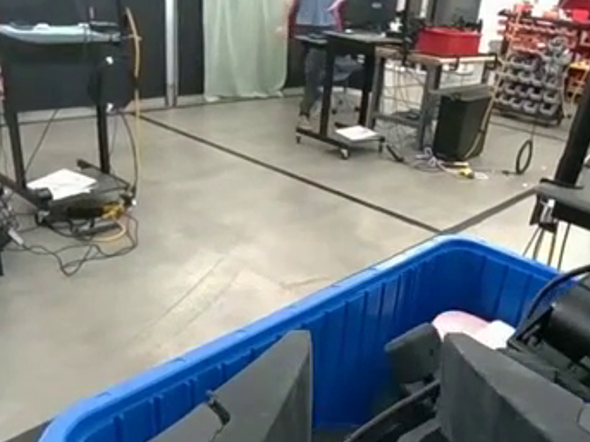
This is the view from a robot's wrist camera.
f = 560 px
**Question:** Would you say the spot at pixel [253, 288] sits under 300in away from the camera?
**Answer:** Yes

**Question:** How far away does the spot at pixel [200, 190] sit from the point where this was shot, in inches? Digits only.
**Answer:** 147.4

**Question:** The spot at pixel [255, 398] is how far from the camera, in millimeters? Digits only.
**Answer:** 74

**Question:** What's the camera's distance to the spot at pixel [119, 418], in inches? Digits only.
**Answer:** 15.6

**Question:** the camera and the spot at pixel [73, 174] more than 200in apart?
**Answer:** No

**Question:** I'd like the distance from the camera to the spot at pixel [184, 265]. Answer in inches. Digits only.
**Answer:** 111.4

